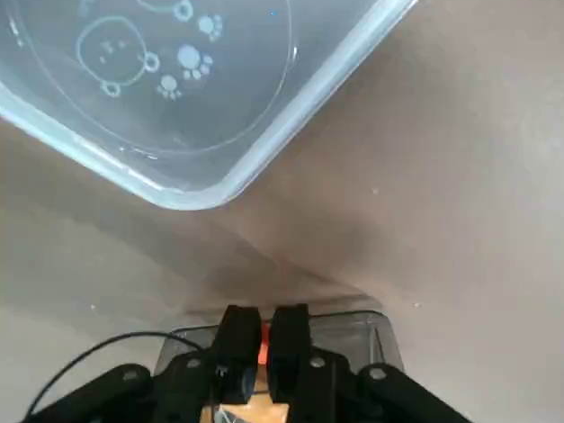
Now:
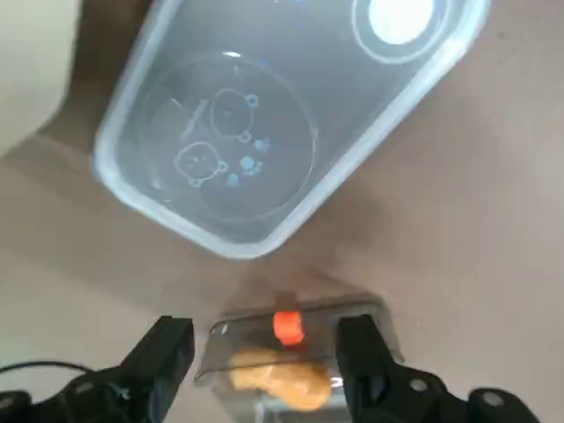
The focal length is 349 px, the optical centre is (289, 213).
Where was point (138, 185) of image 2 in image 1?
[23, 91]
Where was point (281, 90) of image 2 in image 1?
out of view
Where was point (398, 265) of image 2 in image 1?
[400, 226]
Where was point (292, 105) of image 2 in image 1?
out of view
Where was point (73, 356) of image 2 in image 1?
out of view
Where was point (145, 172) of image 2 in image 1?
[31, 67]
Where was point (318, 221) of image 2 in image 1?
[295, 158]
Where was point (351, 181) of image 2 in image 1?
[343, 95]
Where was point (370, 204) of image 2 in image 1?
[368, 134]
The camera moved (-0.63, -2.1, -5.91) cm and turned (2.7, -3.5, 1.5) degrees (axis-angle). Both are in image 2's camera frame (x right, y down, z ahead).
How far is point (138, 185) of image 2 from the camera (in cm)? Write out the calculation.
Same point in image 1: (23, 91)
Lens distortion: small
Corrected for the turn = (23, 91) rotated by (-2.7, 3.5, -1.5) degrees = (56, 120)
Shift in x = 56 − 138 = -82 px
Pixels from centre = 56 − 289 = -233 px
Depth = (focal length × move right − pixels from centre × move ahead) / shift = (349 × (-0.63) − (-233) × (-5.91)) / (-82) = (-219.87 − 1377.03) / (-82) = -1596.9 / (-82) = 19.5 cm
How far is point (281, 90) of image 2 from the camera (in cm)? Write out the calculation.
Same point in image 1: out of view, so can't triangulate
Depth by eye ≈ 16.3 cm
